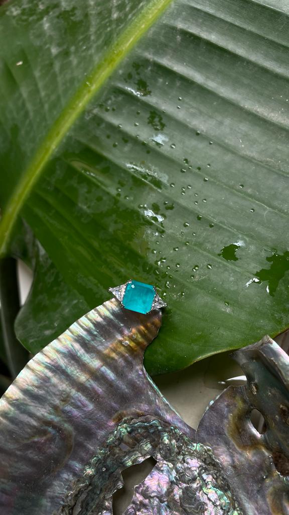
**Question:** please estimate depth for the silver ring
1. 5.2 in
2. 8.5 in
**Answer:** 2

